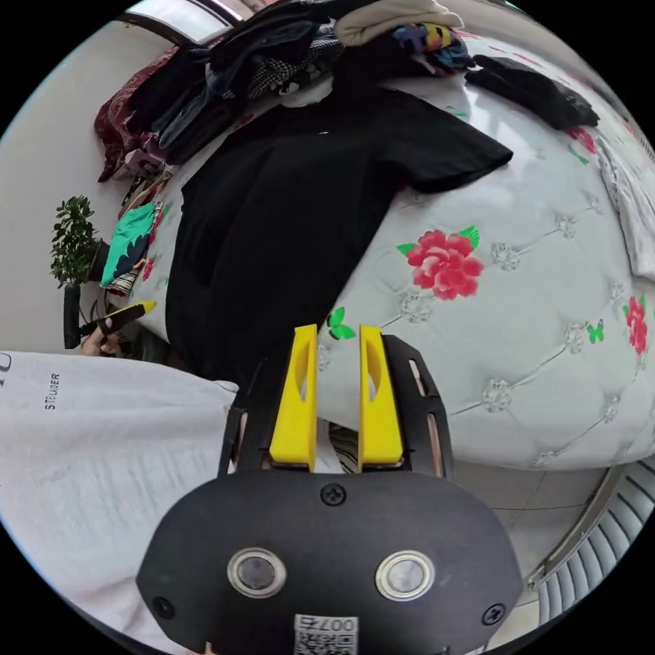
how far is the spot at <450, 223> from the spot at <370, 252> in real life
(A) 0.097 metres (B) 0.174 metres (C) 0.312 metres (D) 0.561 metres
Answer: A
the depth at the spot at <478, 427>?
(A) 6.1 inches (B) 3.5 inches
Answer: A
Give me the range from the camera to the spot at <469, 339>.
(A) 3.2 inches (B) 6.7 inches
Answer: B
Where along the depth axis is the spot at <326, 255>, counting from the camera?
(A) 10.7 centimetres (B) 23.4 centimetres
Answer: B
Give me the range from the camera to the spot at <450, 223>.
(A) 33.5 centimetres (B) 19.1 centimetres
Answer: B
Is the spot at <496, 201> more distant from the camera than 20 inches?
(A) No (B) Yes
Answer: A
